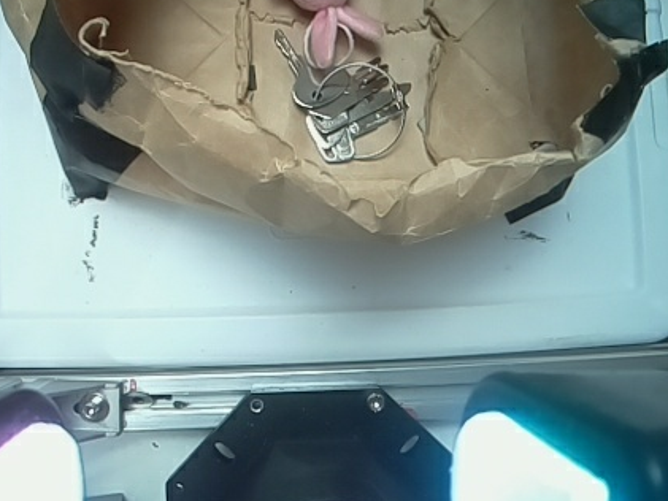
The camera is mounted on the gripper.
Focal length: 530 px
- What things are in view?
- A brown paper container with black tape, keys on rings, a pink item, a pale surface, a metal rail and a gripper.
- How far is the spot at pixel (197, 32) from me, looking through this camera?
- Roughly 11.1 in.
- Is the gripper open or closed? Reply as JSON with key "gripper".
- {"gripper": "open"}
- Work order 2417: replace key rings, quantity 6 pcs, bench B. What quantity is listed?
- 6 pcs
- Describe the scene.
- A brown paper bag or box with black tape on its sides sits on a smooth, pale surface, and a bunch of keys on metal rings lies inside with a pink item attached. In the foreground are a metal rail, a dark plate with screws, and two gripper fingers with bright, glowing tips.
